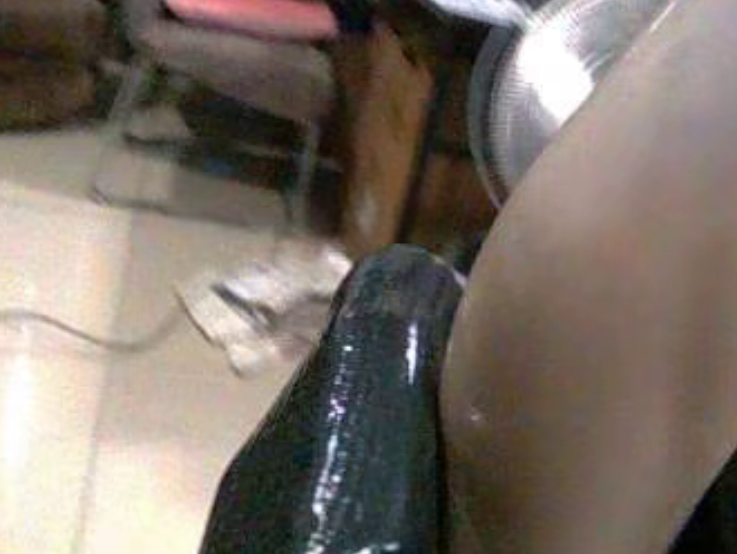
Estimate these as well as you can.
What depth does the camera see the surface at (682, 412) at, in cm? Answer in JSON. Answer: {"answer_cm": 5.9}
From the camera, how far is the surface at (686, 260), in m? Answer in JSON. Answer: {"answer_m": 0.055}
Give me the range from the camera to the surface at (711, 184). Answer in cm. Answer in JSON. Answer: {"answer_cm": 5.4}
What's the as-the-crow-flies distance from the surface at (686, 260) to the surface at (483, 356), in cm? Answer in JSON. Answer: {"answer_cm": 1.6}
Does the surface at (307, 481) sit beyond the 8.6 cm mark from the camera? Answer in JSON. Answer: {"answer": false}
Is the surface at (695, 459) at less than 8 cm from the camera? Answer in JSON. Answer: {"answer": true}
